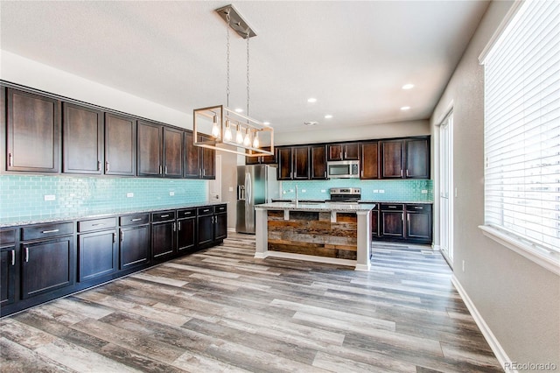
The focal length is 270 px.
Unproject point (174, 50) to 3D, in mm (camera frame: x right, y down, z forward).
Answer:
(-1147, -1480, 2910)

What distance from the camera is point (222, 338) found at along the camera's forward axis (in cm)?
218

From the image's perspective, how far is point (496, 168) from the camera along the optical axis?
208 cm

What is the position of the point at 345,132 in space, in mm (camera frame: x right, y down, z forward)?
(1637, -1351, 6715)

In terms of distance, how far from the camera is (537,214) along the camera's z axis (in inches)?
60.4

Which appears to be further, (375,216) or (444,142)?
(375,216)

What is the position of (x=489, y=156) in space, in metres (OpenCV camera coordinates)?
(1.72, -0.25, 2.20)

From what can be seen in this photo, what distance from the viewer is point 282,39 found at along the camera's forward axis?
8.84 ft

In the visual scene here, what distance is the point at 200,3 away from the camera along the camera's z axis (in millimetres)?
2168

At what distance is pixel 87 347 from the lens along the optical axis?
2.07m

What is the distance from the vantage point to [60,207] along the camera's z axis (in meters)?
3.44

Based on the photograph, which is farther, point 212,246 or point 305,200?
point 305,200

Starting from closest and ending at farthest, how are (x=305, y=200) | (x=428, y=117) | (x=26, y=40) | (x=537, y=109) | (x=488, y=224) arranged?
(x=537, y=109) < (x=488, y=224) < (x=26, y=40) < (x=428, y=117) < (x=305, y=200)

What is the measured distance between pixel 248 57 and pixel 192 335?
9.40ft

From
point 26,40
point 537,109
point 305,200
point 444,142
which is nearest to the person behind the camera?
point 537,109

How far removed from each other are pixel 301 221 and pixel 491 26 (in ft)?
10.7

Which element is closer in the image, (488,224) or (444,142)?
(488,224)

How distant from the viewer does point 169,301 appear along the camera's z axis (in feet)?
9.40

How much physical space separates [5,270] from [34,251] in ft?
0.85

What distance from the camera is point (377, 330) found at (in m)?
2.28

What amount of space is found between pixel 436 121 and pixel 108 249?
220 inches

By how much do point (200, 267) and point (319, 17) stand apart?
11.7 feet

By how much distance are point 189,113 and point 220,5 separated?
357cm
